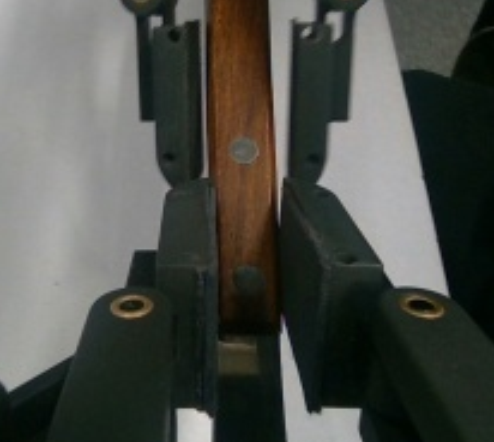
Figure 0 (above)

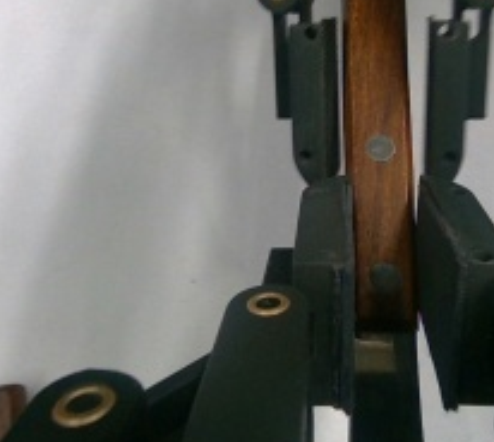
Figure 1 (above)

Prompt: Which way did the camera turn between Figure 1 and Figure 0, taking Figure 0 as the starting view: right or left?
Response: left

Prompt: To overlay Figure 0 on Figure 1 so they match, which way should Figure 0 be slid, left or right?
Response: right

